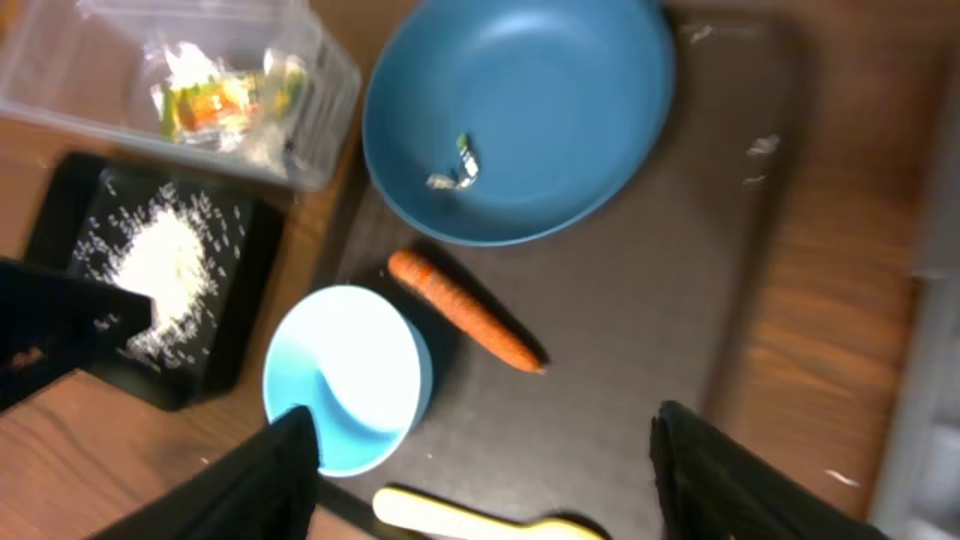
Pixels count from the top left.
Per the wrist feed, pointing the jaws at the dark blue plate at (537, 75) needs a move up.
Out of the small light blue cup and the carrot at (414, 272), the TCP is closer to the carrot.
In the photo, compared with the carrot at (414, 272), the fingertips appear lower.
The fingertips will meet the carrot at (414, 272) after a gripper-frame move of 0.043 meters left, 0.069 meters down and 0.229 meters forward.
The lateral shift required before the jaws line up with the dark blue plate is 0.043 meters right.
